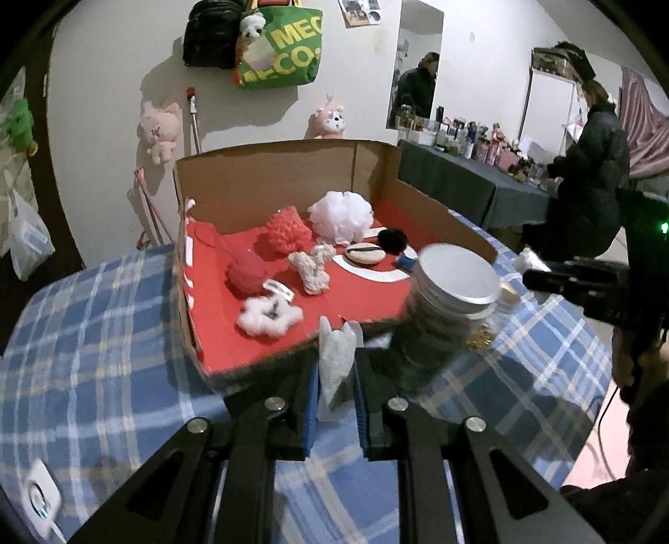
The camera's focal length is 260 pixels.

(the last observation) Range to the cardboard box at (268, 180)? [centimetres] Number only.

35.0

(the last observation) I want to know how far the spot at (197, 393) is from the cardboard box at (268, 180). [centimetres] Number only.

30.2

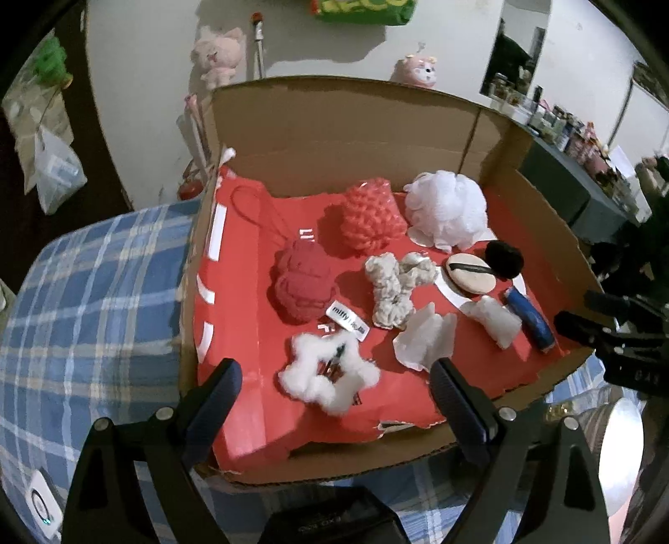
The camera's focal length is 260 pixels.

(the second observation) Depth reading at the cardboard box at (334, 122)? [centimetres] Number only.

20.8

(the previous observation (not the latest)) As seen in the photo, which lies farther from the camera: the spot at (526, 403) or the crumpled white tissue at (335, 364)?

spot at (526, 403)

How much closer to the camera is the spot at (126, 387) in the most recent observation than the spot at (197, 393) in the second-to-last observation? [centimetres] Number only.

4.6

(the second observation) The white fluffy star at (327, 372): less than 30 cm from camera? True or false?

true

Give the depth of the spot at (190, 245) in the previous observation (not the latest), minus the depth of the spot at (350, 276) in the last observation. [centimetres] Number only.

6.3

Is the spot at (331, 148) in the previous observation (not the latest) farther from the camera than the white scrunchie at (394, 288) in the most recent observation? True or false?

true

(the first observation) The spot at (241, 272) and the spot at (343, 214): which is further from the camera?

spot at (343, 214)

